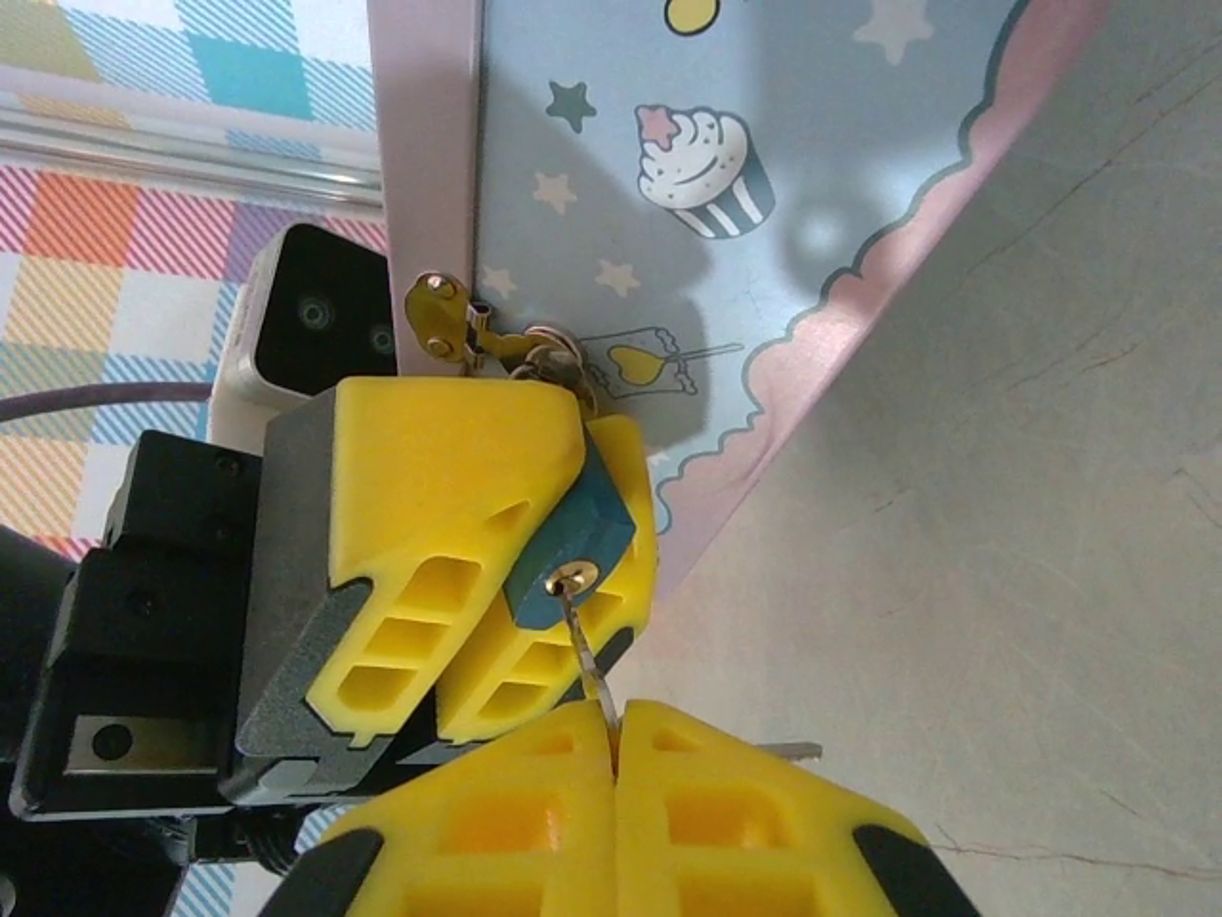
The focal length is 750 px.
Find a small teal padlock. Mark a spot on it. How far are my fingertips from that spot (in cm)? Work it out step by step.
Where the fingertips would meet: at (614, 744), depth ≈ 9.3 cm
Small teal padlock: at (581, 522), depth ≈ 10.5 cm
Ahead = object depth − fingertip depth = 10.5 − 9.3 = 1.2 cm
Right of the fingertips ≈ -0.4 cm
Down from the fingertips ≈ -2.6 cm
Straight-line distance = √(ahead² + right² + down²) = √(1.2² + (-0.4)² + (-2.6)²) = 2.9 cm
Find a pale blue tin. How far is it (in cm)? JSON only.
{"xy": [762, 230], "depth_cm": 9.3}
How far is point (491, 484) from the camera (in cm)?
10.4
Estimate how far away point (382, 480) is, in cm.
10.5
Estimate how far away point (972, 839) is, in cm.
15.7
